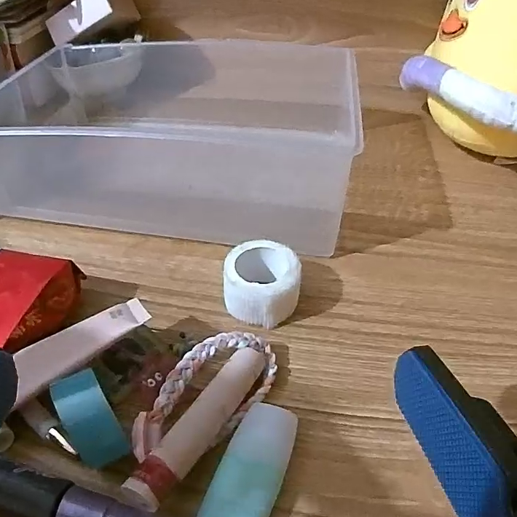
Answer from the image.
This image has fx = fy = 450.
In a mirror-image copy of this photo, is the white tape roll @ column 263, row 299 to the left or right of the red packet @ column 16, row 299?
left

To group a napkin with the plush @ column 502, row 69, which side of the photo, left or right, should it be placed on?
right

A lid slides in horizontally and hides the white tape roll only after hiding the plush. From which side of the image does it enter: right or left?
right

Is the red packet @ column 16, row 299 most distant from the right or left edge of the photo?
right

